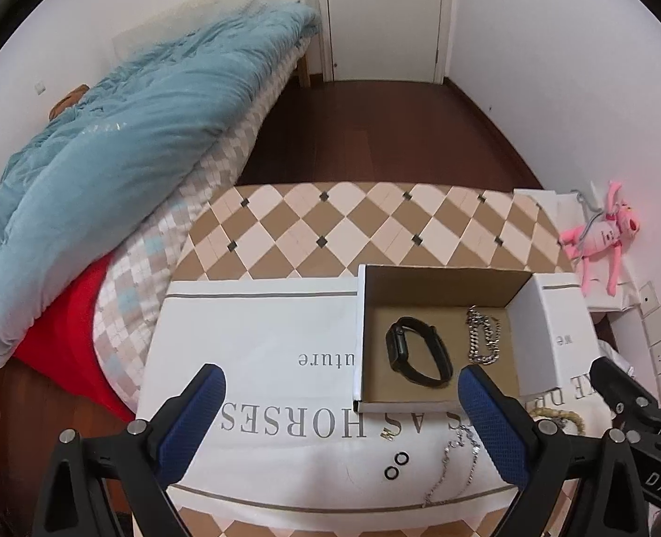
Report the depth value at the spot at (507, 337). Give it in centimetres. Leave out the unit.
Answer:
26.8
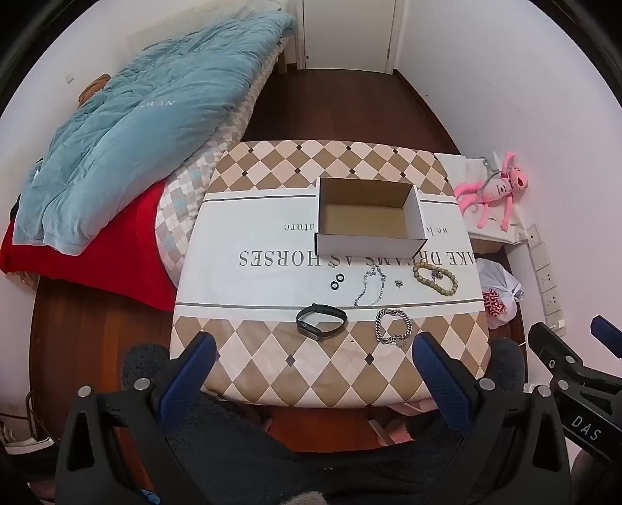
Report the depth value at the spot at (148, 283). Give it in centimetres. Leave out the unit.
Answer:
49.7
